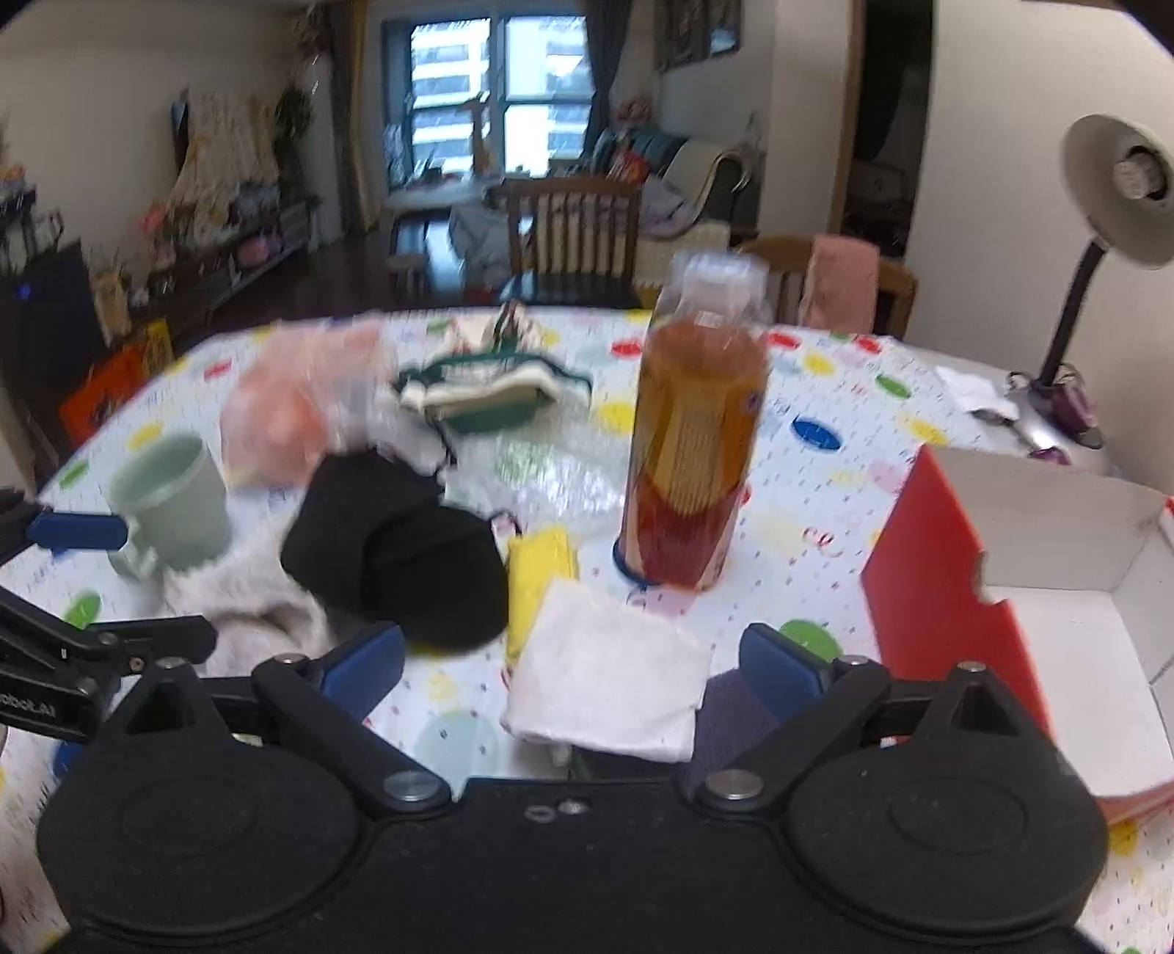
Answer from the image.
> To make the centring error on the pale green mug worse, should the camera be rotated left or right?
right
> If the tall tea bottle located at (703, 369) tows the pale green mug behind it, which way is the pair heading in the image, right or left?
right
